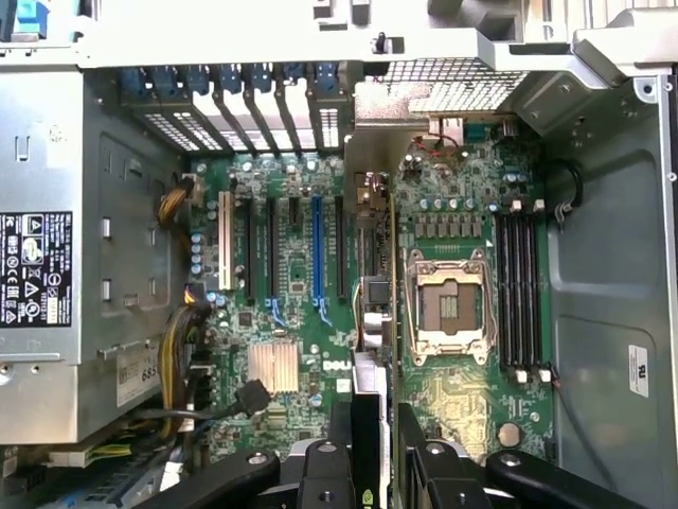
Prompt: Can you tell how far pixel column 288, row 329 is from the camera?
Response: about 374 millimeters

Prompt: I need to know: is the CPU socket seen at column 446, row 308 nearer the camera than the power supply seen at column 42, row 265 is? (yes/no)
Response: no

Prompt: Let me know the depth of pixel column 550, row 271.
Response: about 372 millimeters

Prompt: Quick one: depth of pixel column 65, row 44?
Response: about 233 millimeters

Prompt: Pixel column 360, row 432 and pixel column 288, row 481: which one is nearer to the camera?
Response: pixel column 288, row 481

